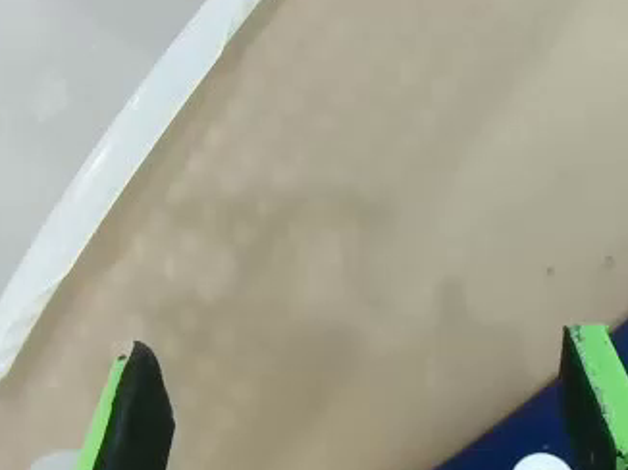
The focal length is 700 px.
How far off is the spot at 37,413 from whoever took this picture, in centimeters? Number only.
27.7
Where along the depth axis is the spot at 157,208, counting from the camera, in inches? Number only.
10.9
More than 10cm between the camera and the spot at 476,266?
Yes.
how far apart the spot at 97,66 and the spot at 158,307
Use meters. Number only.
0.097
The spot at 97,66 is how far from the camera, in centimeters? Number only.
26.3
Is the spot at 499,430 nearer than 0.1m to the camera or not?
No.
